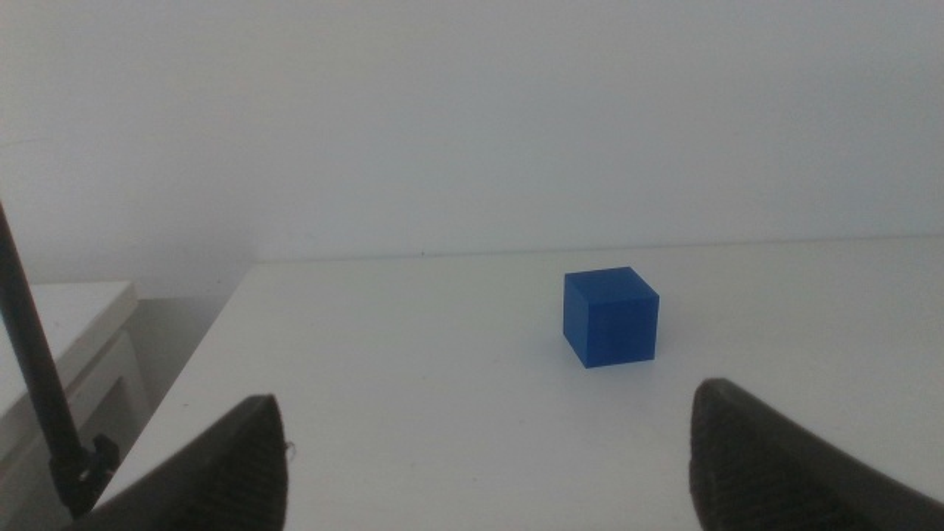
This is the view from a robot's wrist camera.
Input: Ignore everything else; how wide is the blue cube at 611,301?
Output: I'd put it at 67 millimeters.
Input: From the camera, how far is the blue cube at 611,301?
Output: The blue cube at 611,301 sits about 444 millimeters away.
